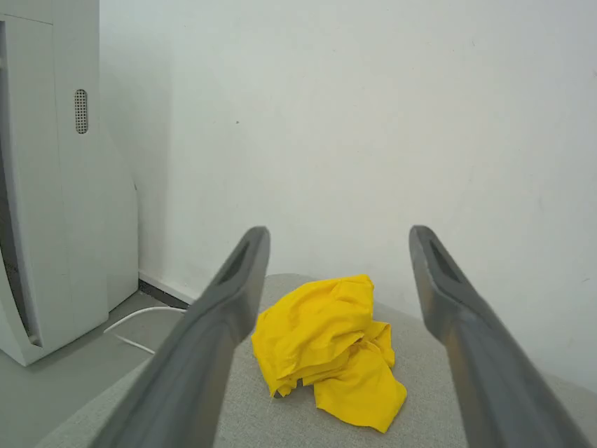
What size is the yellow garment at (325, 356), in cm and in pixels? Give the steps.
True size ≈ 15.1 cm
Opposite edges: (308, 283), (341, 419)
Apparent size = √((341 - 308)² + (419 - 283)²) = 140 px
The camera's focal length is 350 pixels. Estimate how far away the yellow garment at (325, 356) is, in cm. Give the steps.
Distance = focal length × true size / apparent size = 350 × 15.1 / 140 = 37.8 cm
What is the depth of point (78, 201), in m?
0.723
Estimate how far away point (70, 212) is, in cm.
71.2
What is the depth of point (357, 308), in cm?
40.8
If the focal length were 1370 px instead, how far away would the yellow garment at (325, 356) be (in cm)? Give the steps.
Distance = focal length × true size / apparent size = 1370 × 15.1 / 140 = 147.8 cm
